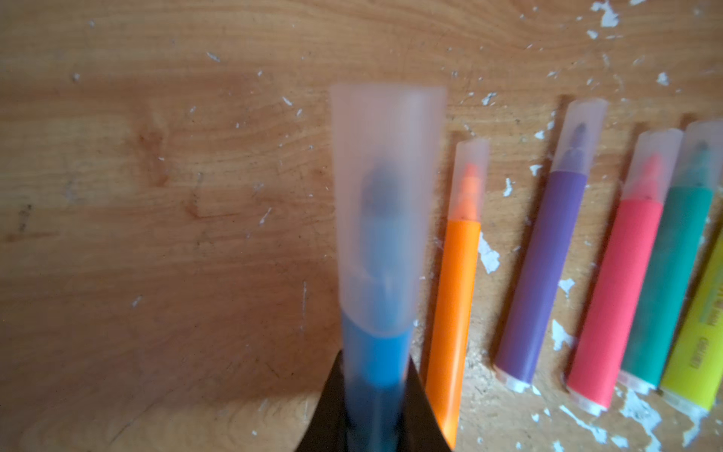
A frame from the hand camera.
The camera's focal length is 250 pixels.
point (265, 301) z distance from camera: 118mm
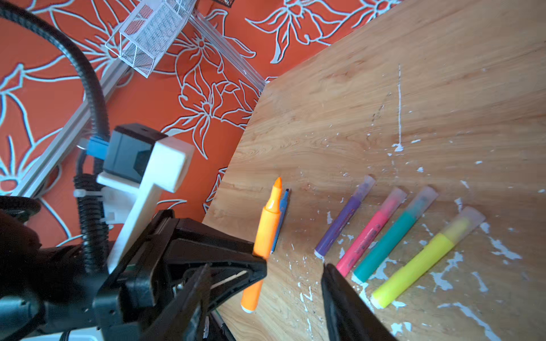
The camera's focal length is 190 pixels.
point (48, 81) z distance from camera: 487mm
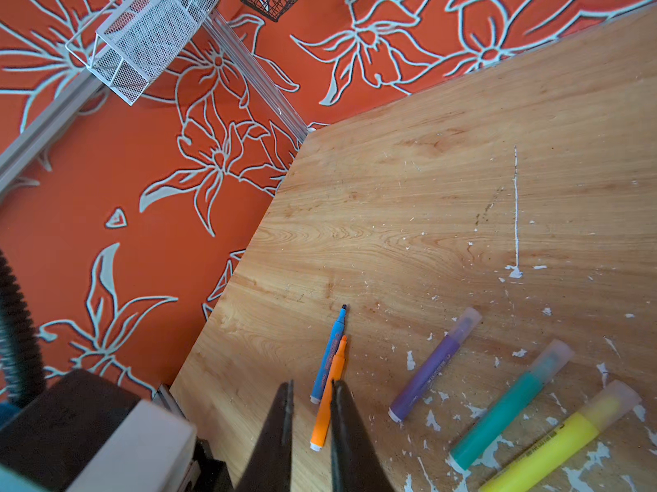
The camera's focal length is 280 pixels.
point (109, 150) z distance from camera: 517mm
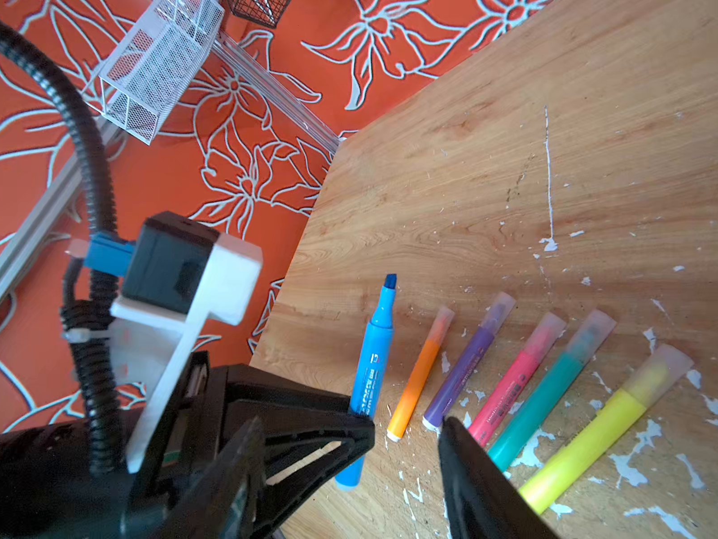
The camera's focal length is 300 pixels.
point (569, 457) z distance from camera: 196mm
